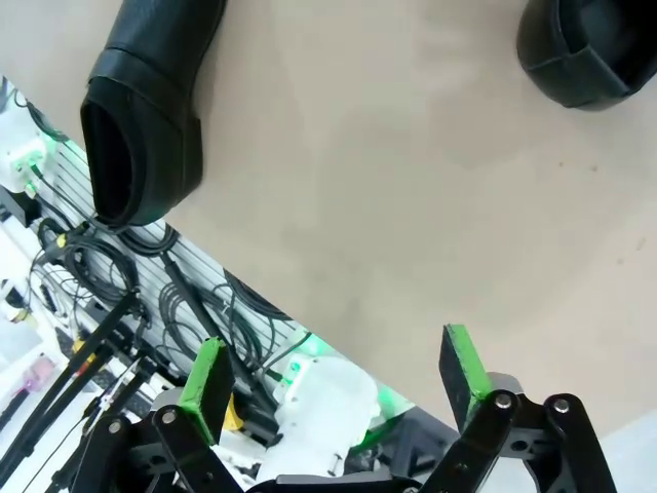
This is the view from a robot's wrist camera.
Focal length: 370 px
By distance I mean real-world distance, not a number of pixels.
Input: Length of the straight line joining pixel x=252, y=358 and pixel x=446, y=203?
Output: approx. 522 mm
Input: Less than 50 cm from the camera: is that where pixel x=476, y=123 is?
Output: yes
